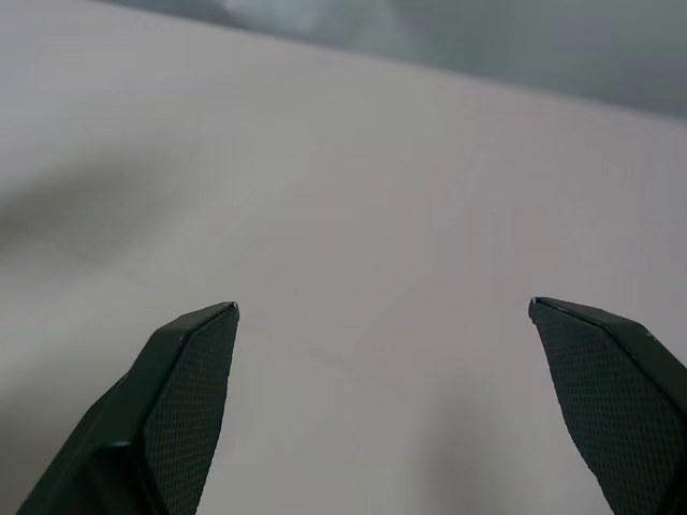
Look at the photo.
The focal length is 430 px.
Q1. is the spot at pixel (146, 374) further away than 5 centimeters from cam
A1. Yes

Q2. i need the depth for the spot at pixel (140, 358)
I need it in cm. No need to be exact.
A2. 7 centimeters

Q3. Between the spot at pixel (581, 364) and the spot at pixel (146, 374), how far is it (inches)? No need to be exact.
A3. 3 inches

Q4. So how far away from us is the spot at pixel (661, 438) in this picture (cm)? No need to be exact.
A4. 6 centimeters

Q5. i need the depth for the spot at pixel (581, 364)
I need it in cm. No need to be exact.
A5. 8 centimeters

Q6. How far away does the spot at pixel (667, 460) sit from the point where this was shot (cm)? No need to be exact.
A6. 6 centimeters

